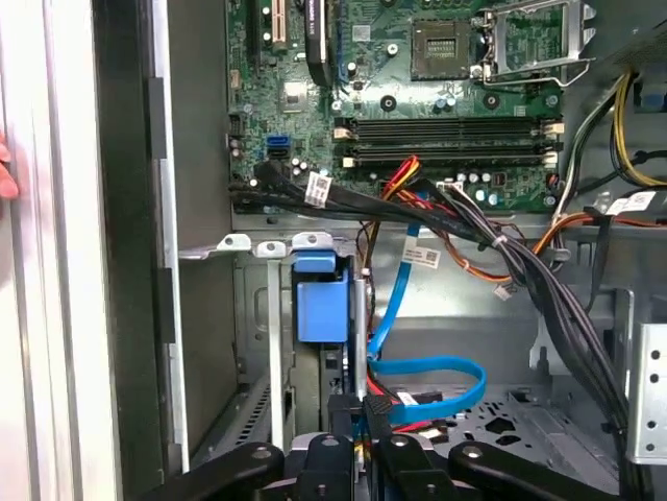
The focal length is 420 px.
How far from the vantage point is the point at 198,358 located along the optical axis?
9.52 inches

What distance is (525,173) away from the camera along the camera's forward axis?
30.4cm

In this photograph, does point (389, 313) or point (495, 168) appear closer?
point (389, 313)

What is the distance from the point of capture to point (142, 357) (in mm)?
168

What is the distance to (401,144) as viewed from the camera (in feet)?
0.995

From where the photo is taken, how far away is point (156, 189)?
0.167 metres

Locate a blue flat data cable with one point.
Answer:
(442, 364)

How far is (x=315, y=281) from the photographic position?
18.2 centimetres

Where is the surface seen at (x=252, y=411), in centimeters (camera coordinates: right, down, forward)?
(-5.3, 10.6, 27.9)

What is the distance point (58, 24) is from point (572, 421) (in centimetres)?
49.9

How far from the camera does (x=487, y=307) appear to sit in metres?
0.331

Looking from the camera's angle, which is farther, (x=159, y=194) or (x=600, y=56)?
(x=600, y=56)

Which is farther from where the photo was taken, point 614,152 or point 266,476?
point 614,152

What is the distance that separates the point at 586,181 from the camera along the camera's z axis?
1.015 feet

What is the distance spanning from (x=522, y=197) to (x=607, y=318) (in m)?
0.103

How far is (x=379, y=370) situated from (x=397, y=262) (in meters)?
0.111

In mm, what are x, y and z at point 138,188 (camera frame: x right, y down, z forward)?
(-76, -26, 163)

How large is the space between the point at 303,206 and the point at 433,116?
0.419 ft
